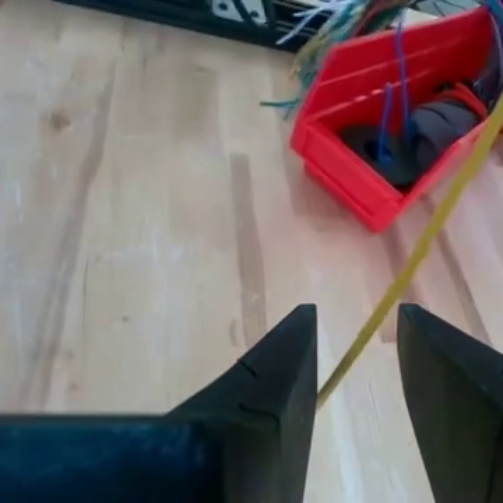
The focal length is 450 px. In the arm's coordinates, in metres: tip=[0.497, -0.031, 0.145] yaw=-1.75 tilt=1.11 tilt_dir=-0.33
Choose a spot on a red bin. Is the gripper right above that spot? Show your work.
Red bin: pixel (447, 44)
Going straight down, the gripper lands at: (243, 484)
Error right in the image ≈ 0.135 m
Error up in the image ≈ 0.368 m
Image right, in the arm's axes = (cos(yaw), sin(yaw)) = (cos(-1.75), sin(-1.75)) = (-0.178, -0.984)
Image up, in the arm's axes = (-sin(yaw), cos(yaw)) = (0.984, -0.178)
Move = error right × image right + error up × image up = 0.135 × (-0.178, -0.984) + 0.368 × (0.984, -0.178) = (0.338, -0.198) m
Target = tip + move = (0.497, -0.031) + (0.338, -0.198) = (0.835, -0.229) m
Distance to move = √(0.338² + (-0.198)²) = 0.392 m
Lined up (within 0.02 m)? 0.392 ≥ 0.02, so no
